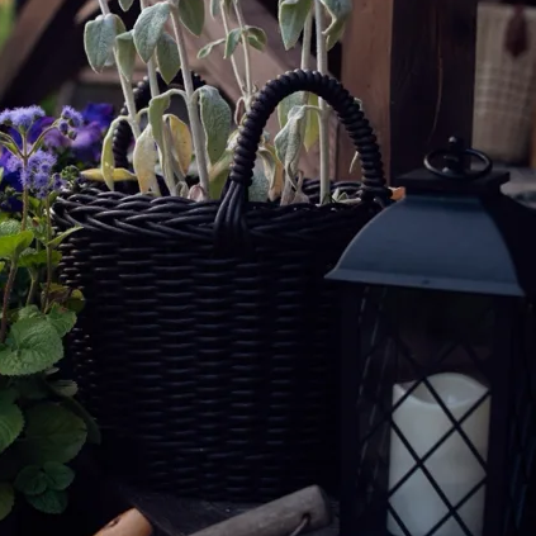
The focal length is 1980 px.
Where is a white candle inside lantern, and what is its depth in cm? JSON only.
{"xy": [442, 461], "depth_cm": 138.3}
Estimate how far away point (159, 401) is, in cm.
154.9
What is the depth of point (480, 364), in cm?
136.3
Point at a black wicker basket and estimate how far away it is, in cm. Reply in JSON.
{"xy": [214, 322], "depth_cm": 150.3}
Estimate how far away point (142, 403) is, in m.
1.564
